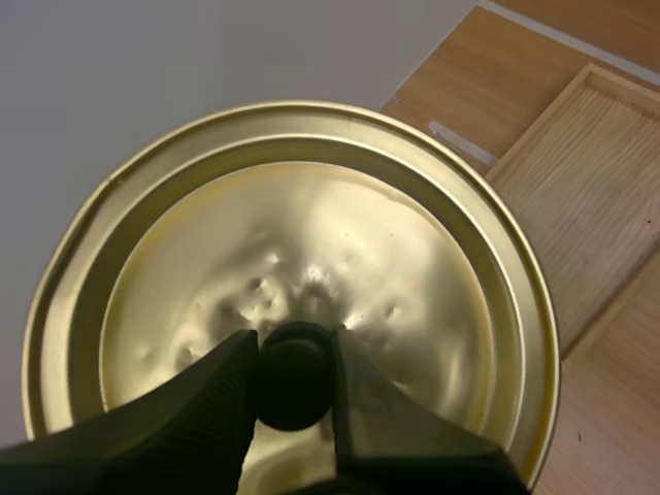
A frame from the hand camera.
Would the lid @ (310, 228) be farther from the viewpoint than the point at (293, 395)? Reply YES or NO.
YES
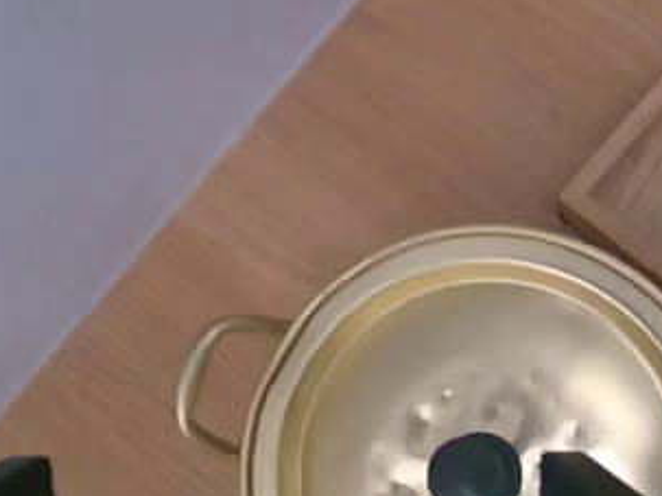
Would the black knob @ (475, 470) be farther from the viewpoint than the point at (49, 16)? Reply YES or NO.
NO
